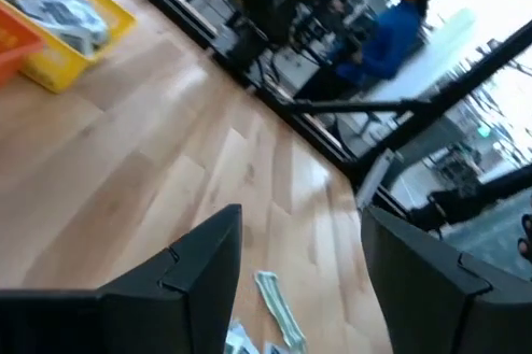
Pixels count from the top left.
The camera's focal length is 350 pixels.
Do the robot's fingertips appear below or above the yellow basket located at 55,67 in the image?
In the image, the robot's fingertips are below the yellow basket located at 55,67.
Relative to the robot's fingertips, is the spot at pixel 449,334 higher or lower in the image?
The spot at pixel 449,334 is lower in the image.
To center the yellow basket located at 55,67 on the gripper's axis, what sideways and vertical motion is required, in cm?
To line the gripper up with the yellow basket located at 55,67 in its own frame, it should move 19.9 centimetres to the left and 3.1 centimetres up.
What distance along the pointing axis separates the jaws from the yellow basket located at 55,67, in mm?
217 millimetres forward.
